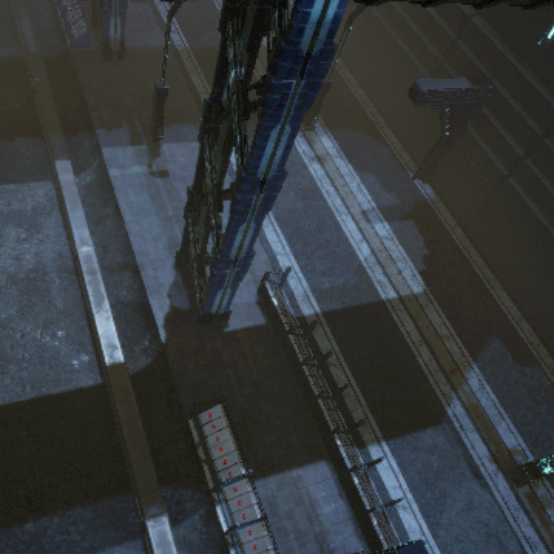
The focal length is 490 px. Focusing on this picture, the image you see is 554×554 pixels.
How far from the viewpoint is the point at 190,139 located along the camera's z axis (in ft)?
73.6

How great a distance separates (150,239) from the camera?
18400 millimetres

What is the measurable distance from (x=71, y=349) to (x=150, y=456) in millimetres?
4795

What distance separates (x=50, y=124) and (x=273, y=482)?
57.0 ft

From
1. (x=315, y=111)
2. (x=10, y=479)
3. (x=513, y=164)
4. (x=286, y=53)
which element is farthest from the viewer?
(x=315, y=111)

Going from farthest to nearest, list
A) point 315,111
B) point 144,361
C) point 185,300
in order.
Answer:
point 315,111 > point 185,300 > point 144,361

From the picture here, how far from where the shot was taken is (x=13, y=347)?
15.4m

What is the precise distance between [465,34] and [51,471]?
22.9 metres

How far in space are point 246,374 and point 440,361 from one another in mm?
7472

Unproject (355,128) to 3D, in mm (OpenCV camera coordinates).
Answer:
(3673, -7158, 26346)

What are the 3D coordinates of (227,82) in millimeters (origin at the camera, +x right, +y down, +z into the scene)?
(-1311, -4693, 12730)

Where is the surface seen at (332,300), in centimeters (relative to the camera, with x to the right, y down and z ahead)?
(199, 98, 1921)

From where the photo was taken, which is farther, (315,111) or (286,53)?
(315,111)

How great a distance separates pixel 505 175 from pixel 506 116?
2.18 metres

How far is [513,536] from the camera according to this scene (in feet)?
51.1

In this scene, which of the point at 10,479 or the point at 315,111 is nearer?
the point at 10,479

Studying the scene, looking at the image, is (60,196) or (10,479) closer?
(10,479)

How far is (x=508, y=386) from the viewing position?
62.8 feet

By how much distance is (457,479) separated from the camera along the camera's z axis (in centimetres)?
1619

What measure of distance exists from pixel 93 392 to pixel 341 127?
58.7 ft

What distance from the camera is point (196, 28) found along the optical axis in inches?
1099

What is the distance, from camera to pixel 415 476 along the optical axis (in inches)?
622

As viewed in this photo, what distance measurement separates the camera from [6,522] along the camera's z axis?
40.3ft
